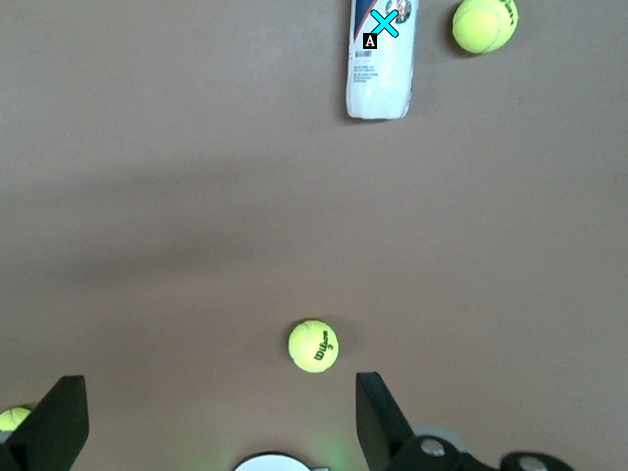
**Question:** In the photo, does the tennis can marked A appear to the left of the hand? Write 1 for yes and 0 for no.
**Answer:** 0

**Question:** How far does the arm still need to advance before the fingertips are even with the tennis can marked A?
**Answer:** It's 34.8 centimeters.

